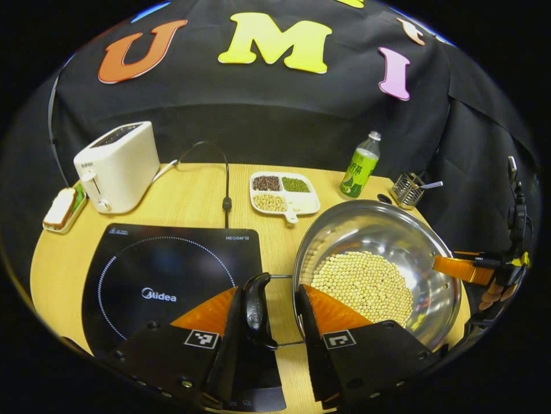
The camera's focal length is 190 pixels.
Which one is closer up, the point at [266, 240] or the pot at pixel [375, 269]? Reply in plain English.
The pot at pixel [375, 269] is closer to the camera.
From the camera's point of view, is the round pale wooden table at pixel [197, 196] more than 900 millimetres away? Return a boolean.
False
Can you tell how far the point at [412, 311] is from the camera (mm)? Roughly is fine. Reply in plain English.
About 162 millimetres.
How far is the black flat induction cooktop at pixel [169, 281] from me, looking through this camera (mm)? Roughly is fine. Reply in plain English.
Somewhere near 180 millimetres.
1000 millimetres — is the point at [312, 181] closer than that to the camera? Return a boolean.
True
